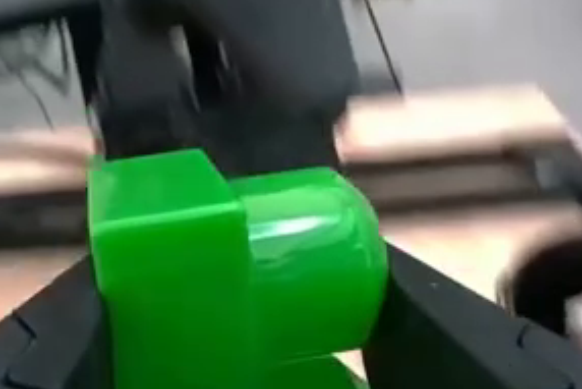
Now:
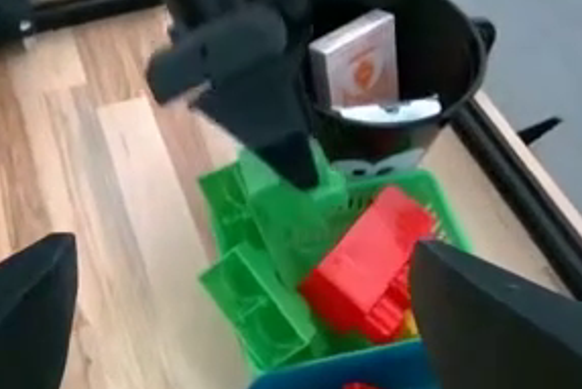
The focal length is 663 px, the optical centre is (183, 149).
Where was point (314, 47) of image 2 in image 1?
[570, 306]
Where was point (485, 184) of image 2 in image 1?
out of view
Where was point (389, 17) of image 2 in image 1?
out of view
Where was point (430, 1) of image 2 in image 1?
out of view
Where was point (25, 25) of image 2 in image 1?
hidden
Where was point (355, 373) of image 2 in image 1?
out of view
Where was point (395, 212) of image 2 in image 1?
out of view
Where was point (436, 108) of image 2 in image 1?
out of view
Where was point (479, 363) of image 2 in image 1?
on the gripper
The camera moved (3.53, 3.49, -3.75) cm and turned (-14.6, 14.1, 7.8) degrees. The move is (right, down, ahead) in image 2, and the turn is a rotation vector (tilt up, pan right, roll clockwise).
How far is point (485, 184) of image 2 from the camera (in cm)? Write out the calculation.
Match in image 1: out of view, so can't triangulate
Estimated depth ≈ 50.0 cm
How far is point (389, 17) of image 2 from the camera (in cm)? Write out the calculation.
Match in image 1: out of view, so can't triangulate
Estimated depth ≈ 48.1 cm
